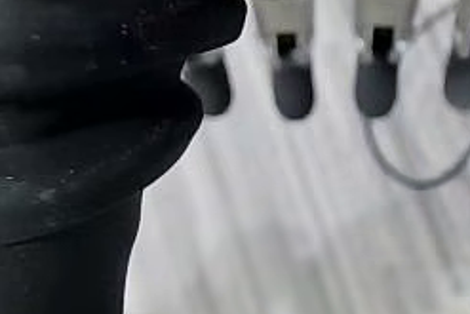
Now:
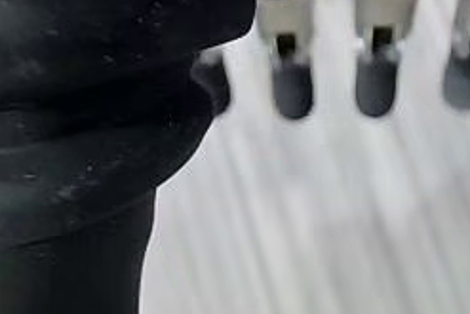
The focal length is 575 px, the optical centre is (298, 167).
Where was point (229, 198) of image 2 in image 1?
hidden
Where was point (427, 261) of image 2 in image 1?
[262, 309]
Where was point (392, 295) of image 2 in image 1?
out of view
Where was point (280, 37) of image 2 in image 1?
on the gripper
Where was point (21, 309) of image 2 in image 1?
on the gripper
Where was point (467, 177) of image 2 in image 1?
[300, 226]
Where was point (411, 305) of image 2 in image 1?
out of view
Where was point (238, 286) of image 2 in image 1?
out of view
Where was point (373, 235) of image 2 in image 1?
[211, 283]
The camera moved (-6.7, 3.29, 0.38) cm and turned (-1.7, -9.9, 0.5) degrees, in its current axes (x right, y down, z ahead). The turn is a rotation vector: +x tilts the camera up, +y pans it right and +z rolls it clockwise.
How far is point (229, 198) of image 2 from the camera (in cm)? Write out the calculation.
In image 1: hidden, so can't triangulate
Depth by eye: about 71.9 cm
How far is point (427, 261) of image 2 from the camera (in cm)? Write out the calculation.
In image 1: (262, 309)
Lens distortion: small
Corrected for the turn = (262, 309) rotated by (1.7, 9.9, -0.5) degrees = (363, 291)
Parallax in x = 363 - 427 = -64 px
Pixels from centre = 363 - 298 = 65 px
Depth = (focal length * move right - pixels from centre * move ahead) / parallax = (575 * (-6.7) - 65 * 0.38) / (-64) = (-3852.5 - 24.7) / (-64) = -3877.2 / (-64) = 60.6 cm
